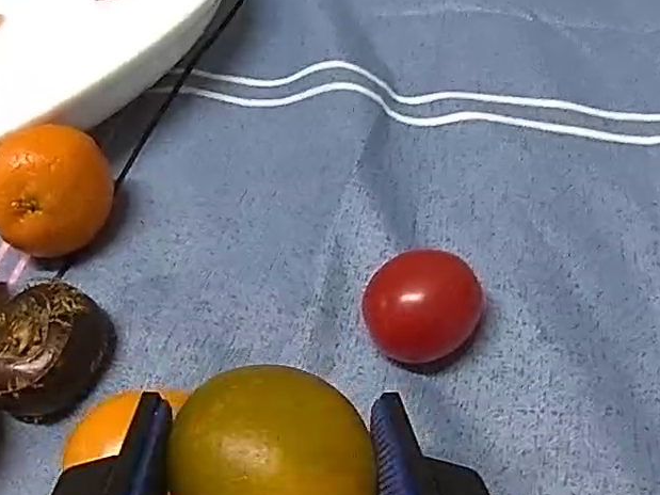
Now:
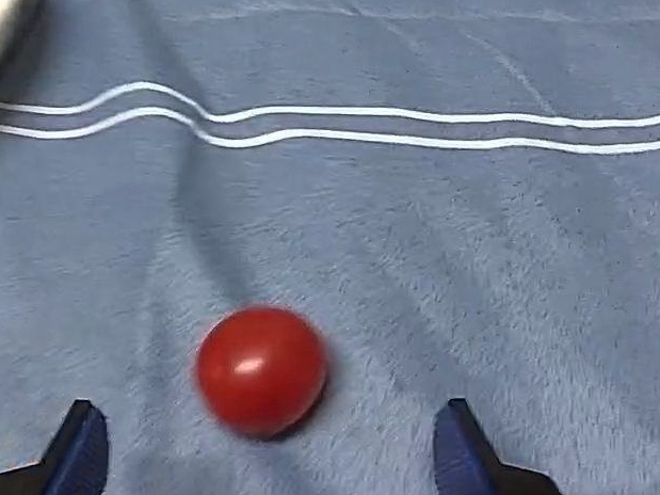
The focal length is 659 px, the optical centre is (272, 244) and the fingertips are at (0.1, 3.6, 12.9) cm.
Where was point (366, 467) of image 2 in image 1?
[504, 405]
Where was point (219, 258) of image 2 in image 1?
[395, 214]
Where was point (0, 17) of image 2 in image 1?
out of view
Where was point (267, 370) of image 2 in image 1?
[427, 305]
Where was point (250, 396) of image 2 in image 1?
[409, 327]
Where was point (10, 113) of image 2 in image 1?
[213, 81]
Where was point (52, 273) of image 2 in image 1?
[241, 217]
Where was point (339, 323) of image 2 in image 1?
[496, 278]
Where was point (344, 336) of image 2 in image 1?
[500, 289]
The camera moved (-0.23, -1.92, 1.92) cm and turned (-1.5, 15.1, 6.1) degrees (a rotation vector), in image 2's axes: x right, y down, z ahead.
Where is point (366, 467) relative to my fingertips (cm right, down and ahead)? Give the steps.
Match in image 1: (504, 405)
Lens distortion: noticeable, but triangulation still works here
Corrected for the turn = (504, 405) rotated by (1.5, -15.1, -6.1) degrees = (335, 363)
Parallax in y = 363 - 467 = -104 px
Pixels from centre = 363 - 244 = 119 px
Depth = (focal length * move down - pixels from centre * move ahead) / parallax = (659 * (-1.92) - 119 * 1.92) / (-104) = (-1265.28 - 228.48) / (-104) = -1493.76 / (-104) = 14.4 cm
Right of the camera ~ 2.2 cm
Down from the camera ~ 5.1 cm
From the fingertips = (right, down, depth) - fingertips = (2.2, 5.1, 14.4) - (0.1, 3.6, 12.9) = (2.1, 1.5, 1.5) cm
Is that point where the fingertips would close? maybe
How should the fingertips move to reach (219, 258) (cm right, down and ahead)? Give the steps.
Match in image 1: (395, 214)
Lens distortion: small
Corrected for the turn = (395, 214) rotated by (1.5, -15.1, -6.1) degrees = (215, 194)
Parallax in y = 194 - 258 = -64 px
Pixels from centre = 194 - 244 = -50 px
Depth = (focal length * move down - pixels from centre * move ahead) / parallax = (659 * (-1.92) - (-50) * 1.92) / (-64) = (-1265.28 - (-96)) / (-64) = -1169.28 / (-64) = 18.3 cm
Right of the camera = (x - centre x) * depth / focal length = (219 - 272) * 18.3 / 659 = -1.5 cm
Down from the camera = (y - centre y) * depth / focal length = (258 - 244) * 18.3 / 659 = 0.4 cm
From the fingertips = (right, down, depth) - fingertips = (-1.5, 0.4, 18.3) - (0.1, 3.6, 12.9) = (-1.6, -3.2, 5.4) cm
Is that point where the fingertips would close? no
